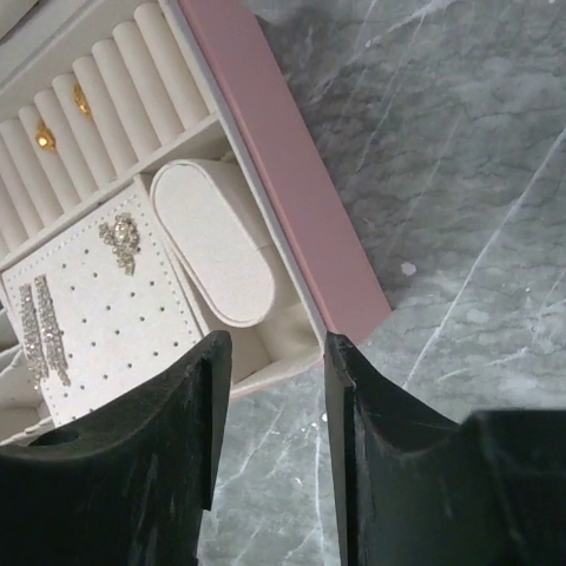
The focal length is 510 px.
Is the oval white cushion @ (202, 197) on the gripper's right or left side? left
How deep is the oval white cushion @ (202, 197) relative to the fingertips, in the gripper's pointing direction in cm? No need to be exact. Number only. 7
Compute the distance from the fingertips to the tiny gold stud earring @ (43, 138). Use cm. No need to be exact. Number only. 17
